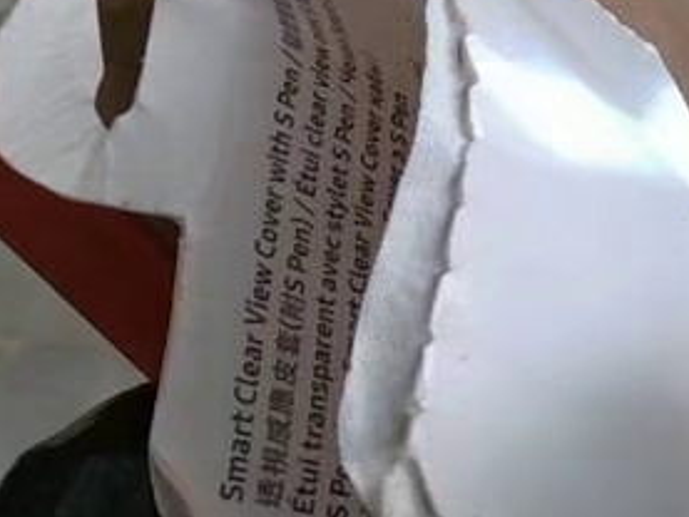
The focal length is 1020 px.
What is the range offset of pixel 282,58 behind the packet at 451,267, in cm?
=> 2.5 cm.
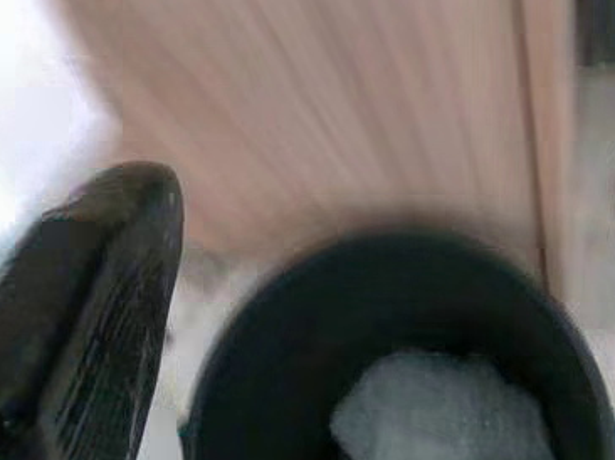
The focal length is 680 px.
What is the range offset of pixel 441,440 behind pixel 466,106?
Options: 15.4 cm | 30.4 cm
=> 15.4 cm
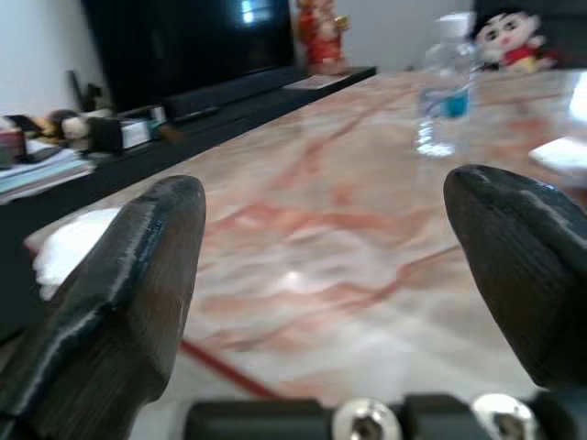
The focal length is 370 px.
What is the range offset of pixel 112,138 behind pixel 377,175?
Options: 64.1 cm | 123.7 cm
=> 64.1 cm
